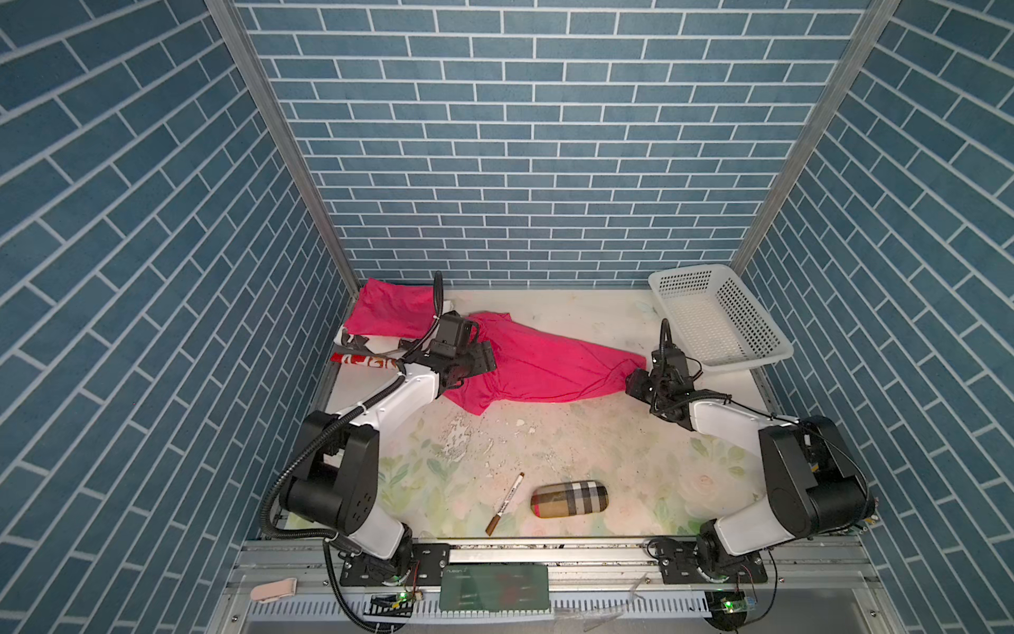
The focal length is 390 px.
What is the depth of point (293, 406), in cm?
94.8
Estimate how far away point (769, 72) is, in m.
0.807
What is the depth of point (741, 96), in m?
0.843
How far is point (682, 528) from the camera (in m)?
0.800
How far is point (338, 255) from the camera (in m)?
1.134
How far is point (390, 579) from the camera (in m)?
0.685
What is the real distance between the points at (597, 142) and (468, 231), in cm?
41.6
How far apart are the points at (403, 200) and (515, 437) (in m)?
0.675
